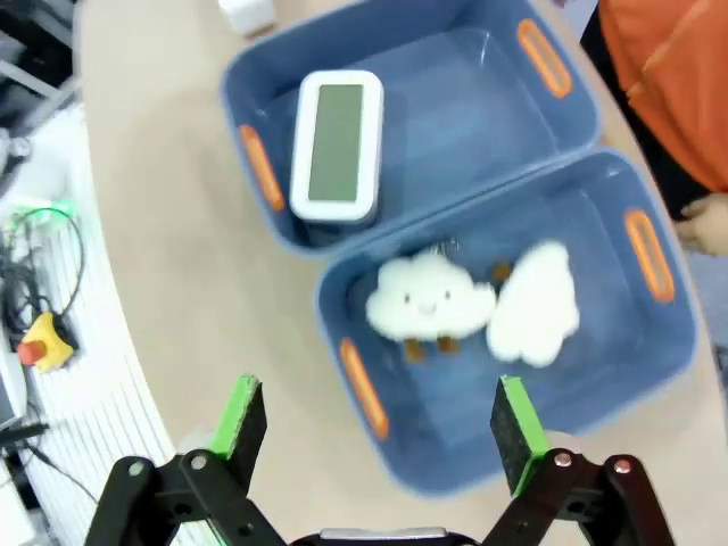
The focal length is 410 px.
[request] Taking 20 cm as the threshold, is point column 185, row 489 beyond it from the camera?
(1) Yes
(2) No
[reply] 2
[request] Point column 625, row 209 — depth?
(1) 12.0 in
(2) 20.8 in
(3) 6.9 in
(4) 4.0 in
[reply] 1
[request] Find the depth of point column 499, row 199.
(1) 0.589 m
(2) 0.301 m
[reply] 2
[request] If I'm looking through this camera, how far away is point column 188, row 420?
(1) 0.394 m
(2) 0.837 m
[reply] 1
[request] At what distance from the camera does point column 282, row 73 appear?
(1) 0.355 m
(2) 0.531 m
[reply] 1
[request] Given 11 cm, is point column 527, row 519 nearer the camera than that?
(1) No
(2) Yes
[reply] 2
